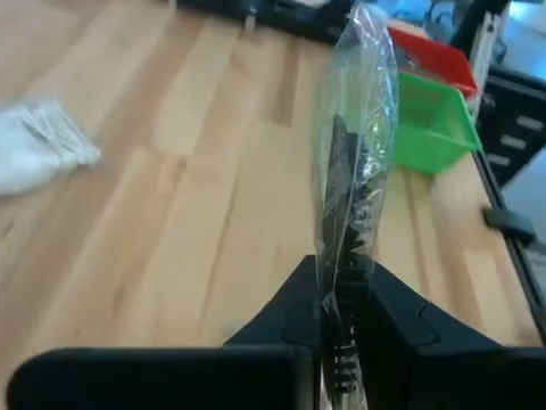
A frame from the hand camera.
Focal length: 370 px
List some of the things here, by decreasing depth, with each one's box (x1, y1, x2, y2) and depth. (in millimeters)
- red plastic bin: [389, 27, 478, 99], 517 mm
- green plastic bin: [395, 72, 481, 174], 445 mm

